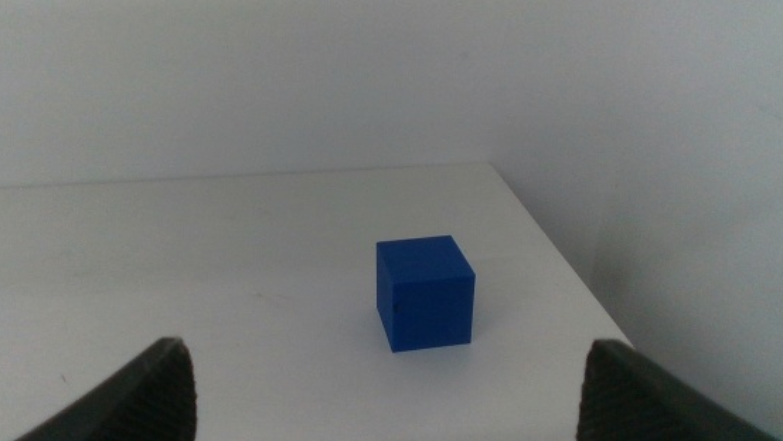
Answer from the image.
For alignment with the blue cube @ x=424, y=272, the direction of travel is right.
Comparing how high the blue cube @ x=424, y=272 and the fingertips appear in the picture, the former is higher.
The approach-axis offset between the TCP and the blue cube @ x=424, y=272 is 248 millimetres.
